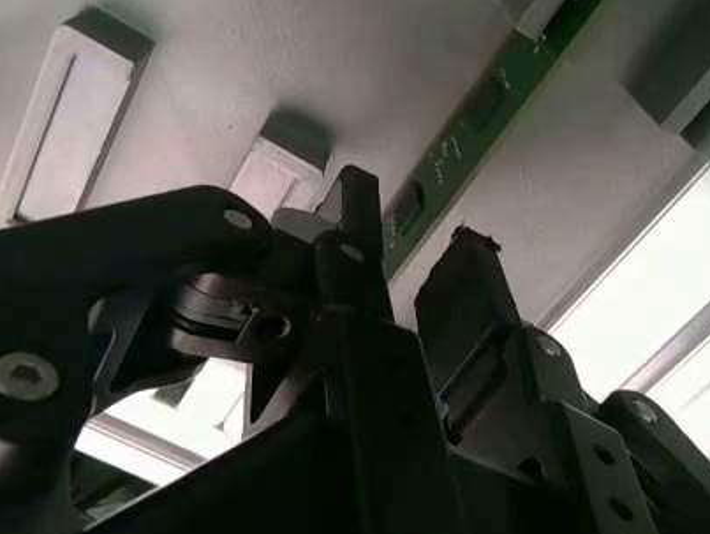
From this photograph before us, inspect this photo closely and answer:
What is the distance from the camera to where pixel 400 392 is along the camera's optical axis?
0.290 ft

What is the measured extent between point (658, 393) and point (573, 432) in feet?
0.436

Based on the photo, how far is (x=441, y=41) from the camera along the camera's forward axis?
15.5cm

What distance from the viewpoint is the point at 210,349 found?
109mm

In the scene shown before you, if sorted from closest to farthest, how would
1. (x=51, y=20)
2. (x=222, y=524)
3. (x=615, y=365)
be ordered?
(x=222, y=524) < (x=51, y=20) < (x=615, y=365)

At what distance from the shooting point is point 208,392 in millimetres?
223

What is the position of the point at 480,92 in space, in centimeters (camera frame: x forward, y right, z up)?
(15.5, 2.8, 3.9)

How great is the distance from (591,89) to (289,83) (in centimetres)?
6.9

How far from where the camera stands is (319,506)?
75 millimetres

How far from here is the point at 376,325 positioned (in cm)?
10.0

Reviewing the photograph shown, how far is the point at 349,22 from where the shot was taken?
0.154 meters

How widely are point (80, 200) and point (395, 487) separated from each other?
12.8cm

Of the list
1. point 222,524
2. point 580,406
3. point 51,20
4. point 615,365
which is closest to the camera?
point 222,524

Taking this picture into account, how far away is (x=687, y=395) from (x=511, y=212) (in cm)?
9.0

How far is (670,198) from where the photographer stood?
178mm

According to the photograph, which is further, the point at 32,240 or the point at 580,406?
the point at 580,406

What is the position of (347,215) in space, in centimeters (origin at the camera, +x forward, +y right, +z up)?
(13.3, -0.1, 1.0)

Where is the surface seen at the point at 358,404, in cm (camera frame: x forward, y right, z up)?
(8.3, 0.0, -1.6)

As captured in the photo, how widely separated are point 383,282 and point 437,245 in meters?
0.067

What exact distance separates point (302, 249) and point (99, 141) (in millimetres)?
70

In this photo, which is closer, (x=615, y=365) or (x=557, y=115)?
(x=557, y=115)

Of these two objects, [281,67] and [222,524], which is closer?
[222,524]

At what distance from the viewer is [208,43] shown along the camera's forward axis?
15.7 cm
